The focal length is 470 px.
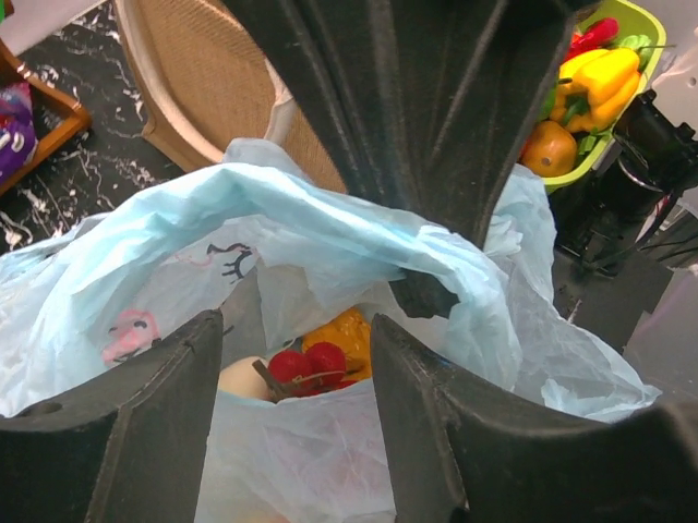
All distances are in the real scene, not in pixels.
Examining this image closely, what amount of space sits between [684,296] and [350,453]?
17.73 inches

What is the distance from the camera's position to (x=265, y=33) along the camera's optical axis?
0.338ft

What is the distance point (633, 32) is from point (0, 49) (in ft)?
2.524

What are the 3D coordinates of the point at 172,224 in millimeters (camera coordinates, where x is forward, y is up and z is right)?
(102, 8, -39)

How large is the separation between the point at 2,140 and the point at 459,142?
50.6 centimetres

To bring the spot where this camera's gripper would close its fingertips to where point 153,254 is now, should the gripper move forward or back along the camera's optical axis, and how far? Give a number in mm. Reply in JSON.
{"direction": "back", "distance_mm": 44}

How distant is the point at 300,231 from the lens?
104 millimetres

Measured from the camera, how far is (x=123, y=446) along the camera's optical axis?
6.5 cm

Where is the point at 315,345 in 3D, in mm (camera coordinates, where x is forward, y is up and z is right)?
(388, -70, -28)

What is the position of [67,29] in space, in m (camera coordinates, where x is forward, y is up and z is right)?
(0.645, 0.338, -0.410)

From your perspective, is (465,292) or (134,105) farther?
(134,105)

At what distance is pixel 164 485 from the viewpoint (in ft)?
0.277

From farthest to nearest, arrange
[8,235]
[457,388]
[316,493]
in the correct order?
[8,235] > [316,493] > [457,388]

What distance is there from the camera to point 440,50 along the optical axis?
109 millimetres

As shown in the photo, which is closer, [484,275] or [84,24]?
[484,275]

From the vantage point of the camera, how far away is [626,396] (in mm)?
241

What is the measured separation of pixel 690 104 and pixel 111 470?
492mm

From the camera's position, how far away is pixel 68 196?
0.506m

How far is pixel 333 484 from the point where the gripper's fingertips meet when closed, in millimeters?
124

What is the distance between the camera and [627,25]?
0.622m

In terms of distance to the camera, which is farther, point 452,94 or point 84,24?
point 84,24

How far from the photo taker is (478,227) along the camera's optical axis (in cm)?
11.7

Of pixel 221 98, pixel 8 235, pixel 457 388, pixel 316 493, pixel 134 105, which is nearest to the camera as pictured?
pixel 457 388

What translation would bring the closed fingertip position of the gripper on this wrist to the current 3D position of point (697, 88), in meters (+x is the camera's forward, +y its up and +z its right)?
(0.253, 0.156, 0.293)

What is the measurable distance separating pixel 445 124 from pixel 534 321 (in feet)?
0.521

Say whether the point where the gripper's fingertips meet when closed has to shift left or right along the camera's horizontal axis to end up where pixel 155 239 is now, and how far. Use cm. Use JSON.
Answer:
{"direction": "left", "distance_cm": 2.6}
